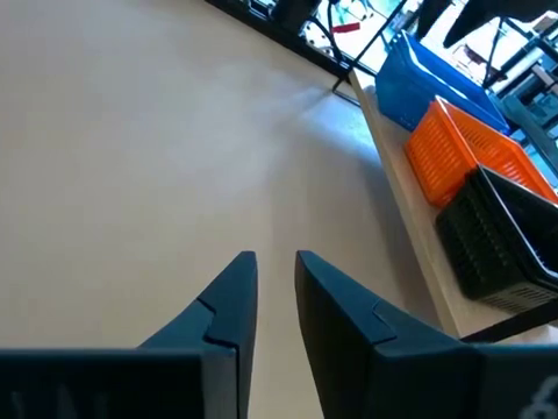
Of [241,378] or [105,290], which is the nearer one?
[241,378]

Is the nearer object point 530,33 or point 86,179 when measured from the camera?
point 86,179

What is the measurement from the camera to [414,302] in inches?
14.14

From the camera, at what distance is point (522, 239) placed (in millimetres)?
285

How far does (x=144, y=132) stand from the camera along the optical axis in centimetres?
30.5

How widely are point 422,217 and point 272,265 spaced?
0.17m

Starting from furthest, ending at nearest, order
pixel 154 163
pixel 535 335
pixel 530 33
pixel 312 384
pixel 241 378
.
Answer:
1. pixel 530 33
2. pixel 535 335
3. pixel 154 163
4. pixel 312 384
5. pixel 241 378

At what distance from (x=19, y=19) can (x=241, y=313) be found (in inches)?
14.65

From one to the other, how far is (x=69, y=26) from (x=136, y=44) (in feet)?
0.21

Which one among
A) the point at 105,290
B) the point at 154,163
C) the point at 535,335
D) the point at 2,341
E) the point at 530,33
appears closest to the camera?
the point at 2,341

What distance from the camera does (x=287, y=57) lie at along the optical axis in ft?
1.84

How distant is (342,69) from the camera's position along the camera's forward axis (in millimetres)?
596

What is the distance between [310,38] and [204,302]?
0.58 meters

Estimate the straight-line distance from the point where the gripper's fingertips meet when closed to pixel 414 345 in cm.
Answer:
5.2

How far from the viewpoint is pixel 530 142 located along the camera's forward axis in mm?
2886

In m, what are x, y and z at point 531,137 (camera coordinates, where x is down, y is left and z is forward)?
(-0.519, -1.830, 2.868)

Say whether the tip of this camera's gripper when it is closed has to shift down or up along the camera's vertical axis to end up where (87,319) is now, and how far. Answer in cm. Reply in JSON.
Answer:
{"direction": "down", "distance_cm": 4.0}

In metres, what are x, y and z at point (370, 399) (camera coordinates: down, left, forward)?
(0.031, -0.015, 0.063)

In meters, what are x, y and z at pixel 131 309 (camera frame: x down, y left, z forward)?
(0.057, 0.084, 0.211)

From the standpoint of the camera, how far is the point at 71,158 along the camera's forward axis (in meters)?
0.25

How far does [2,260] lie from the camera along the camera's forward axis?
0.617 feet

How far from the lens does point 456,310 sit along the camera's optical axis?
0.31m

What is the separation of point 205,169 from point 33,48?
0.17 metres

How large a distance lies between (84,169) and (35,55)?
0.409ft

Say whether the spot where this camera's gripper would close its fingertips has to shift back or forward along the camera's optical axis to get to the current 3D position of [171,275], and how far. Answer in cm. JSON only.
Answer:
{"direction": "forward", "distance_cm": 12.9}

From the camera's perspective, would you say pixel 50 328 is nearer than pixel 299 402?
Yes

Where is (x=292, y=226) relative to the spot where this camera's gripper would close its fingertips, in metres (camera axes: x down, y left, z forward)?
(-0.004, -0.008, 0.222)
